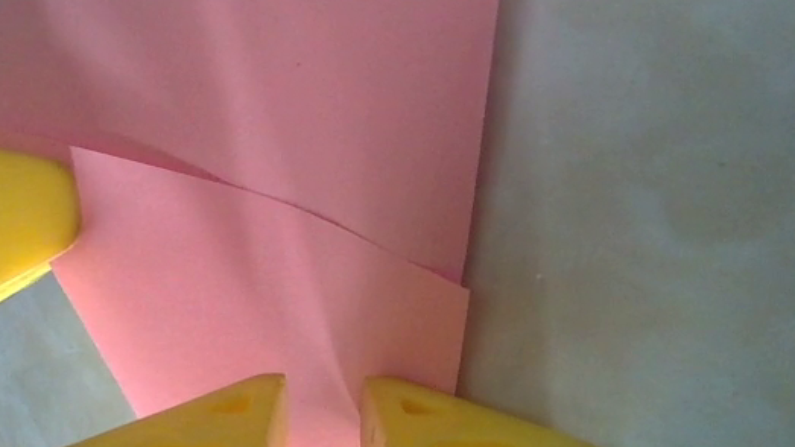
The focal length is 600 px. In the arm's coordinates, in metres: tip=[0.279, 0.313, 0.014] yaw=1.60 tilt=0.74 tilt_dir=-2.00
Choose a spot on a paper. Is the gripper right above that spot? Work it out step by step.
Paper: pixel (268, 35)
Where the gripper would land: (344, 396)
Offset right in the image ≈ -0.015 m
Offset up in the image ≈ 0.057 m
Image right, in the arm's axes = (cos(yaw), sin(yaw)) = (cos(1.60), sin(1.60)) = (-0.029, 1.000)
Image up, in the arm's axes = (-sin(yaw), cos(yaw)) = (-1.000, -0.029)
Move = offset right * image right + offset up * image up = -0.015 * (-0.029, 1.000) + 0.057 * (-1.000, -0.029) = (-0.057, -0.017) m
New position = tip + move = (0.279, 0.313) + (-0.057, -0.017) = (0.222, 0.296) m
Distance to move = sqrt((-0.057)^2 + (-0.017)^2) = 0.059 m
Lined up (within 0.02 m)? 0.059 >= 0.02, so no
